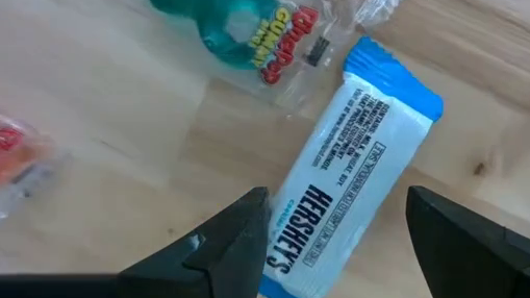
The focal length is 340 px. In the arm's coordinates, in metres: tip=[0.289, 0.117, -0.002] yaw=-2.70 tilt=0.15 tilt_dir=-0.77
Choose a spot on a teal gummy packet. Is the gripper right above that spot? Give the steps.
Teal gummy packet: pixel (233, 19)
Spot straight below the gripper: (347, 203)
Offset right in the picture ≈ -0.035 m
Offset up in the picture ≈ 0.056 m
Picture right, in the arm's axes = (cos(yaw), sin(yaw)) = (cos(-2.70), sin(-2.70)) = (-0.904, -0.427)
Picture up, in the arm's axes = (-sin(yaw), cos(yaw)) = (0.427, -0.904)
Move = offset right · picture right + offset up · picture up = -0.035 · (-0.904, -0.427) + 0.056 · (0.427, -0.904) = (0.056, -0.036) m
Target = tip + move = (0.289, 0.117) + (0.056, -0.036) = (0.345, 0.081) m
Distance to move = √(0.056² + (-0.036)²) = 0.067 m
Lined up (within 0.02 m)? 0.067 ≥ 0.02, so no
